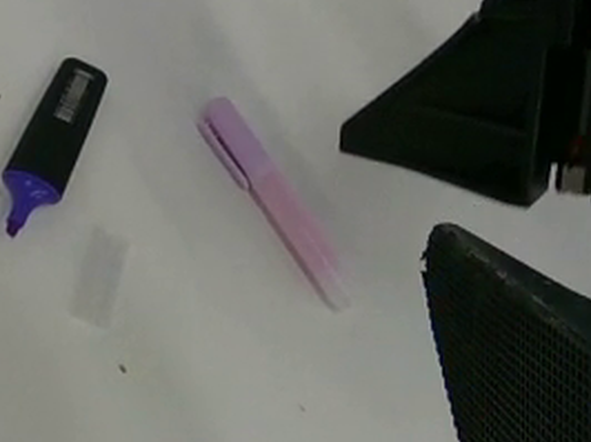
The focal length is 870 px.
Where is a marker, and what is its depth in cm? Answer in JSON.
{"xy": [43, 158], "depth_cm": 37.7}
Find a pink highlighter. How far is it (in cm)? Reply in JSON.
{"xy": [227, 134], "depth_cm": 42.3}
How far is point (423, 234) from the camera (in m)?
0.45
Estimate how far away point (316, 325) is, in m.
0.40
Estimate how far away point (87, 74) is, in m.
0.41
